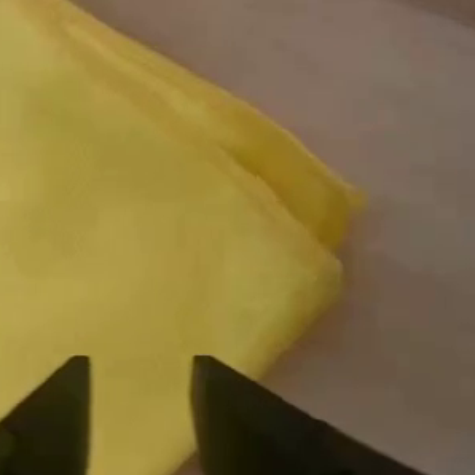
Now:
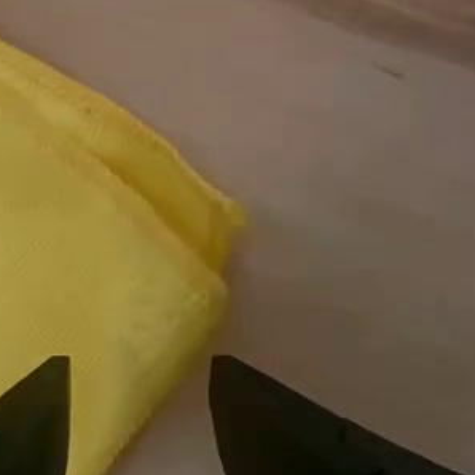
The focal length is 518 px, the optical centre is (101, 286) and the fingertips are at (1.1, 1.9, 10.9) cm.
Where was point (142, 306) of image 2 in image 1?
[258, 284]
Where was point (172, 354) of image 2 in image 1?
[291, 322]
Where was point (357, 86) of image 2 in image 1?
out of view
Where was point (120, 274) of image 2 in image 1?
[240, 256]
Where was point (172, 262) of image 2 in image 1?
[288, 242]
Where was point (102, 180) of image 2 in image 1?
[226, 169]
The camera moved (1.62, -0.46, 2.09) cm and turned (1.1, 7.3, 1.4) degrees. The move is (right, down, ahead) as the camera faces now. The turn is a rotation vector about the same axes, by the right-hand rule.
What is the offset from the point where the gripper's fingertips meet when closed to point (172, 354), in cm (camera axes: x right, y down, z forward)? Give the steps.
Match in image 1: (291, 322)
Lens distortion: small
Without the rotation = (291, 322) rotated by (-1.1, -7.3, -1.4) degrees = (220, 327)
Shift in x = 220 − 172 = 48 px
Pixels from centre = 220 − 101 = 119 px
Depth = (focal length × move right − pixels from centre × move ahead) ÷ shift = (518 × 1.62 − 119 × 2.09) ÷ 48 = (839.16 − 248.71) ÷ 48 = 590.45 ÷ 48 = 12.3 cm
Right of the camera = (x − centre x) × depth ÷ focal length = (172 − 101) × 12.3 ÷ 518 = 1.7 cm
Down from the camera = (y − centre y) × depth ÷ focal length = (354 − 286) × 12.3 ÷ 518 = 1.6 cm
From the fingertips = (right, down, depth) − fingertips = (1.7, 1.6, 12.3) − (1.1, 1.9, 10.9) = (0.6, -0.3, 1.4) cm
Is that point where the fingertips would close? maybe
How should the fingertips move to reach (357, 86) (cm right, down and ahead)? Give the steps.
Match in image 1: out of view, so can't triangulate
Depth ≈ 10.9 cm
Right of the camera = (x − centre x) × depth ÷ focal length = (357 − 101) × 10.9 ÷ 518 = 5.4 cm
Down from the camera = (y − centre y) × depth ÷ focal length = (86 − 286) × 10.9 ÷ 518 = -4.2 cm
From the fingertips = (right, down, depth) − fingertips = (5.4, -4.2, 10.9) − (1.1, 1.9, 10.9) = (4.3, -6.1, 0.0) cm
Is that point where the fingertips would close? no
